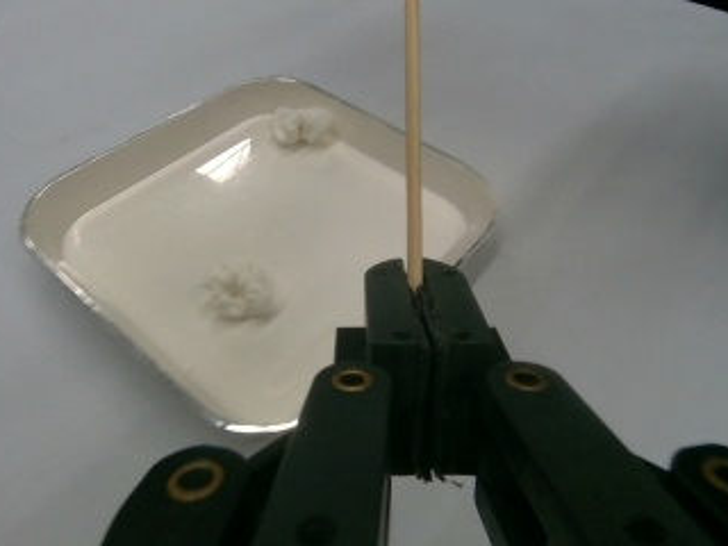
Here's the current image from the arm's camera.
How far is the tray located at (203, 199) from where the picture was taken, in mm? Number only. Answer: 222
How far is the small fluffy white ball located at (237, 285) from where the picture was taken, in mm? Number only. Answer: 178
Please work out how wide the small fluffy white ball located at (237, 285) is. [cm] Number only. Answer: 2.3
